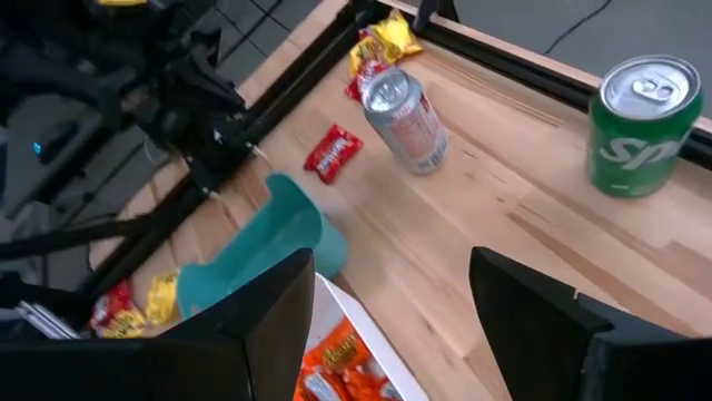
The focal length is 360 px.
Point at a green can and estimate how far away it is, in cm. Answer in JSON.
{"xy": [646, 101], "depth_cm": 24.3}
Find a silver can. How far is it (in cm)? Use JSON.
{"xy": [402, 116], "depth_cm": 35.8}
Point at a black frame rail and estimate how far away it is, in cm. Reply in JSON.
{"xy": [147, 232], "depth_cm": 64.1}
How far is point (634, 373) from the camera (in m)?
0.050
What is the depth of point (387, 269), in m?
0.418
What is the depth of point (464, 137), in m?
0.444
